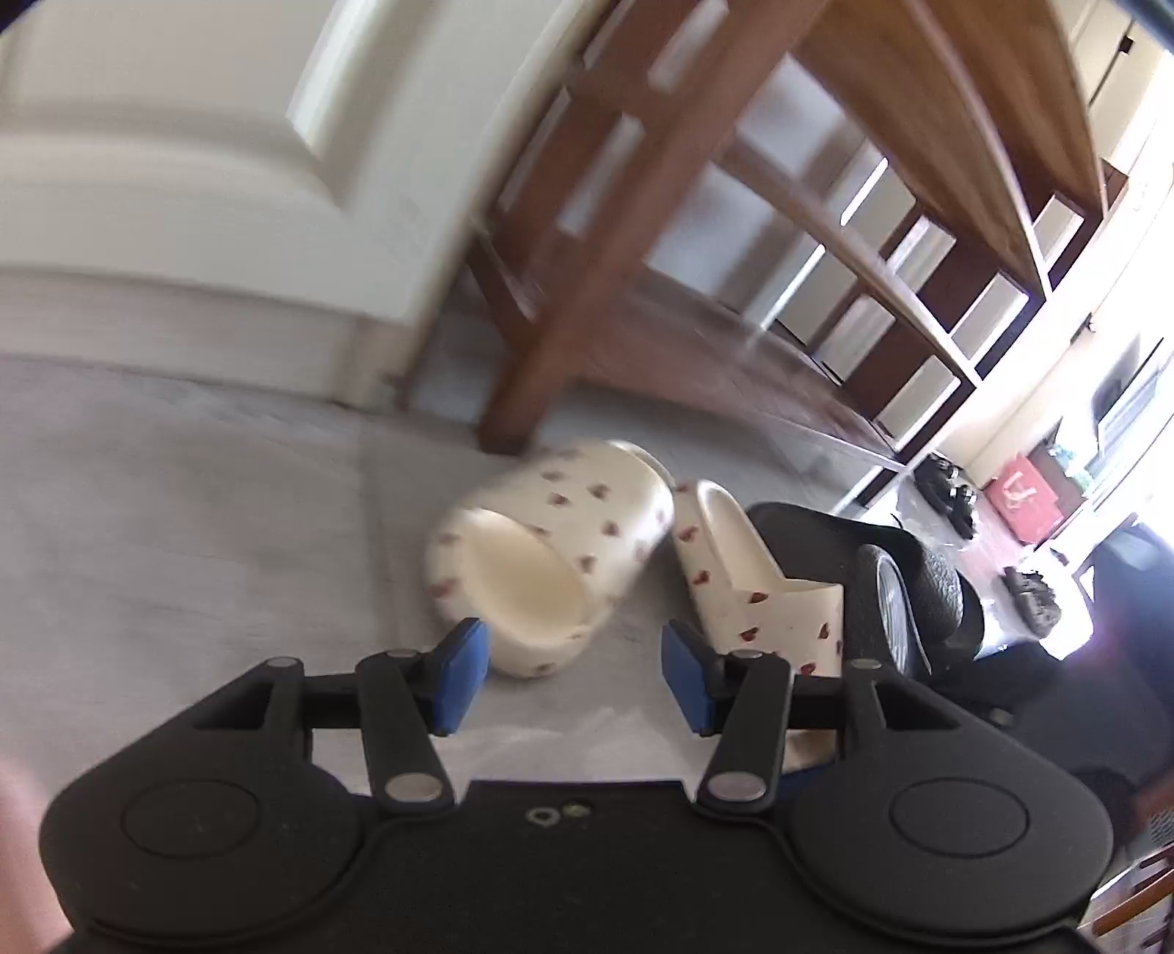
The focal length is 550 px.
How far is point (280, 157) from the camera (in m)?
0.201
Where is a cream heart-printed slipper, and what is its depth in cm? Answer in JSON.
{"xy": [547, 558], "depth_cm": 27.4}
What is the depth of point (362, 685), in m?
0.084
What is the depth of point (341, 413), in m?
0.345
